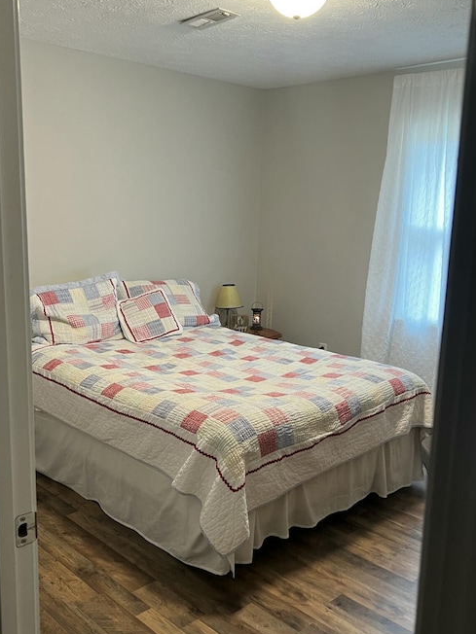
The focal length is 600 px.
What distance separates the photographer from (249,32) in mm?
3343

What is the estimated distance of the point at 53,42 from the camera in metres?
3.68

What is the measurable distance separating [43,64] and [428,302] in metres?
2.94

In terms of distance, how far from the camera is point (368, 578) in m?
2.49

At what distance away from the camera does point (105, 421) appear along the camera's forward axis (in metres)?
2.81

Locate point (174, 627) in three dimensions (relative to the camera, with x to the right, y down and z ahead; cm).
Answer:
(-23, 113, 216)

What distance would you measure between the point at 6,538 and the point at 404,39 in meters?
3.33

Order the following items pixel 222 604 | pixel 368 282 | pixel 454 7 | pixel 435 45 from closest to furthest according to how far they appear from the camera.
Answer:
1. pixel 222 604
2. pixel 454 7
3. pixel 435 45
4. pixel 368 282

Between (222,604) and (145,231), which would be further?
(145,231)

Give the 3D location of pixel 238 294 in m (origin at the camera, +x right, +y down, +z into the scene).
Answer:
(0.01, -0.20, 5.20)

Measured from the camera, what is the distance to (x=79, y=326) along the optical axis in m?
3.66

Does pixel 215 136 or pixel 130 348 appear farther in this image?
pixel 215 136

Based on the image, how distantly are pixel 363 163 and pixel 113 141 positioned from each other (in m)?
1.81

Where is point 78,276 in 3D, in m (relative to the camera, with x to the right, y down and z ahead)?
(-1.10, -0.28, 4.12)

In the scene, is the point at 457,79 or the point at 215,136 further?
the point at 215,136

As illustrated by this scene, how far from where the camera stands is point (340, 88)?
4.52m

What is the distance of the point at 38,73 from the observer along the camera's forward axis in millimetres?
3708

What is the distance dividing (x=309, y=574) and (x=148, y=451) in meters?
0.85

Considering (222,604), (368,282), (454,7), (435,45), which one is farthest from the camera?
(368,282)

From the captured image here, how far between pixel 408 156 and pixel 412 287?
0.89 metres

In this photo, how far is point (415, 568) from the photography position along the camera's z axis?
8.42 feet

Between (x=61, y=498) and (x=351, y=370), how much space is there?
5.47 feet

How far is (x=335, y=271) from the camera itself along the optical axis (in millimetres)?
4723
